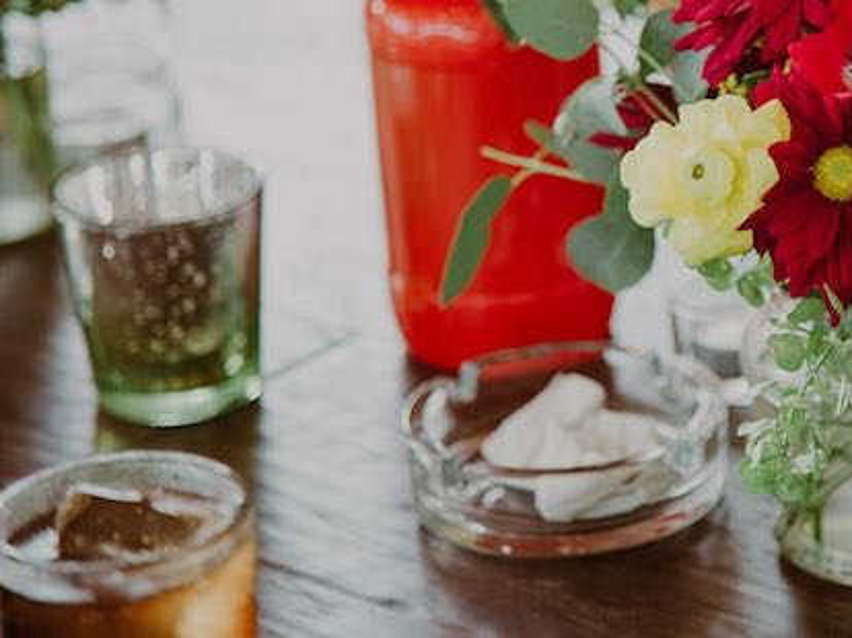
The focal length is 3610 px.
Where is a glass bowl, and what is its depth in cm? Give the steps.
Pixel: (517, 494)
Edges: (414, 466), (723, 441)
Apparent size = √((723 − 414)² + (466 − 441)²) = 310 px
Physical size ≈ 9.8 cm
Depth = focal length × physical size ÷ apparent size = 3610 × 9.8 ÷ 310 = 114.1 cm
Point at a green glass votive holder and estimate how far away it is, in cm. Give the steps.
Pixel: (165, 280)
Edges: (149, 151), (186, 422)
Apparent size = √((186 − 149)² + (422 − 151)²) = 274 px
Physical size ≈ 9.2 cm
Depth = focal length × physical size ÷ apparent size = 3610 × 9.2 ÷ 274 = 121.2 cm
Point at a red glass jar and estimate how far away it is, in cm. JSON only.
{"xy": [445, 163], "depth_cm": 122.3}
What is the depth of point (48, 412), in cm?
122.3
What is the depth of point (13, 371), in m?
1.251
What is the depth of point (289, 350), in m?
1.264
